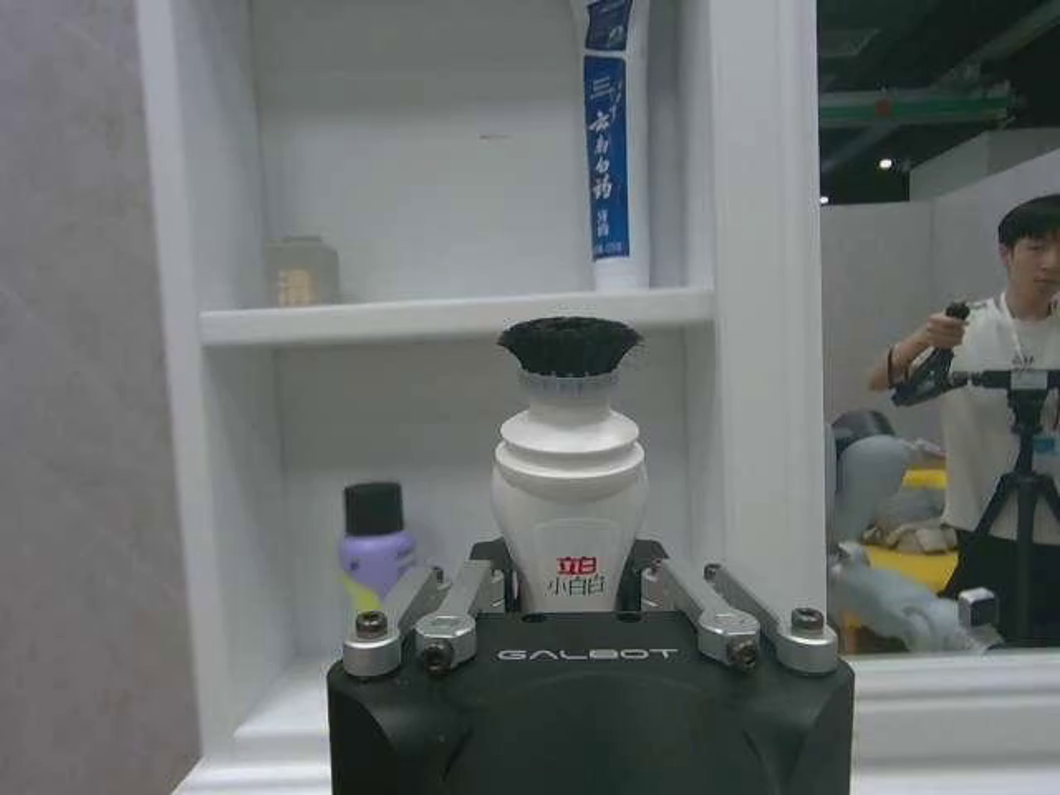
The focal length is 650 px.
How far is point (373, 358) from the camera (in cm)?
41.8
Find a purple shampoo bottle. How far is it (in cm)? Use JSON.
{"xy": [376, 547], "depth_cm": 36.3}
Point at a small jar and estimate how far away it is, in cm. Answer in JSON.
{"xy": [300, 270], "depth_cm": 35.1}
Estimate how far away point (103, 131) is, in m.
0.415
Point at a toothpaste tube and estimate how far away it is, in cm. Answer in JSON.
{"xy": [613, 134], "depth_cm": 36.3}
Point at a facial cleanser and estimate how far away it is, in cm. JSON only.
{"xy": [570, 491], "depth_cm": 17.4}
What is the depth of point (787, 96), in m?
0.296
